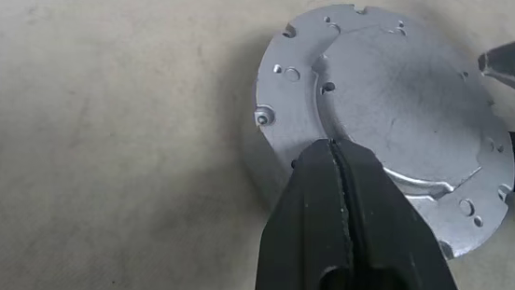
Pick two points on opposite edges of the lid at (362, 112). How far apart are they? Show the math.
Physical size ~ 9.2 cm
Endpoints: (257, 73), (514, 169)
Size in pixels = sqrt((514 - 257)**2 + (169 - 73)**2) = 274 px
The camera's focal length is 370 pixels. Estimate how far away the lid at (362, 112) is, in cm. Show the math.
Distance = focal length * physical size / size in pixels = 370 * 9.2 / 274 = 12.4 cm
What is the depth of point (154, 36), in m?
0.125
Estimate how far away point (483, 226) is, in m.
0.111
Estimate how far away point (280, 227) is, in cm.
6.4
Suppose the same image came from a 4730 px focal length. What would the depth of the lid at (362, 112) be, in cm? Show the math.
Distance = focal length * physical size / size in pixels = 4730 * 9.2 / 274 = 158.8 cm
